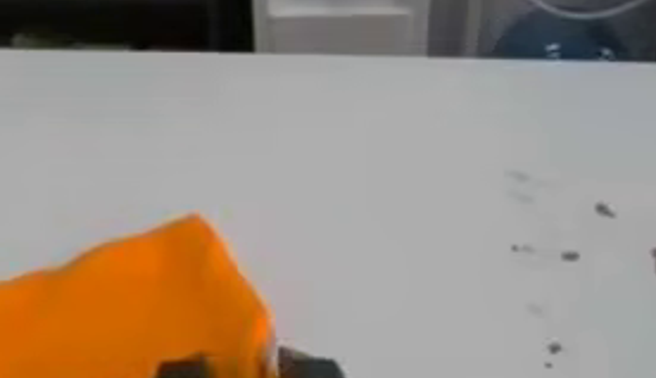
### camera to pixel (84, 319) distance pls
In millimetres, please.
264

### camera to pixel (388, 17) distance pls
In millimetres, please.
1339

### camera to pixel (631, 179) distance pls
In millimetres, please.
319

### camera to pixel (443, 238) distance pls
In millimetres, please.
291

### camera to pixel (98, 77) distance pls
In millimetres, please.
400

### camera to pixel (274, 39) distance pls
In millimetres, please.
1374

